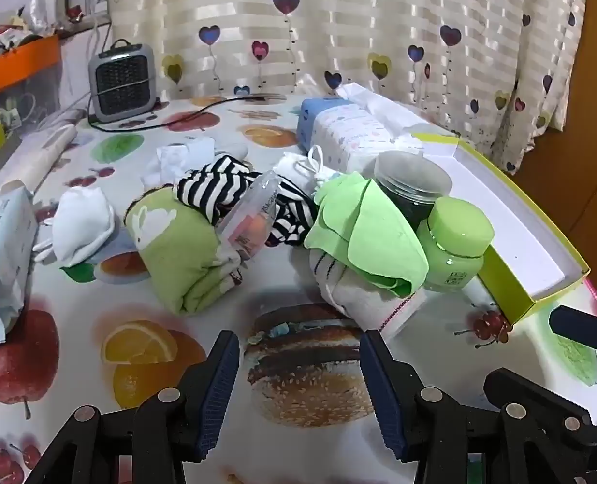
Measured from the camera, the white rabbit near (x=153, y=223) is 201 millimeters away.
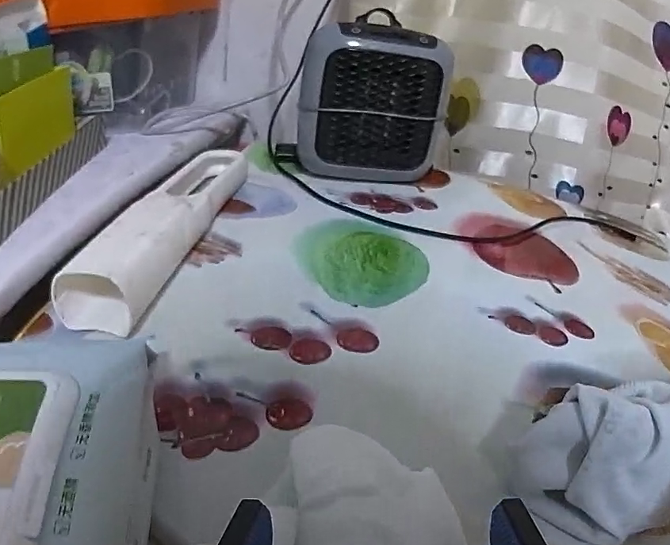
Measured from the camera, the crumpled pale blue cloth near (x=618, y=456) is 139 millimeters away.
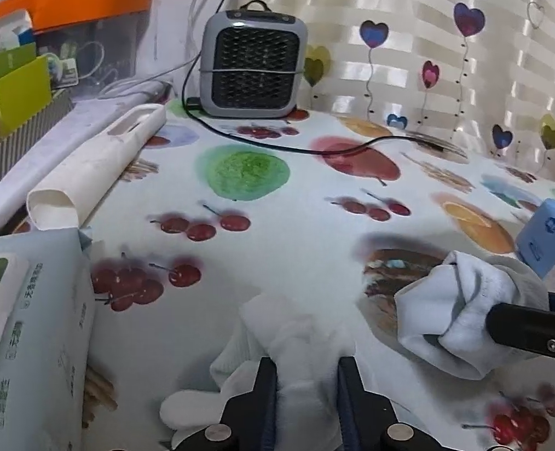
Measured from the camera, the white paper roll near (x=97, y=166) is 226 millimeters away.
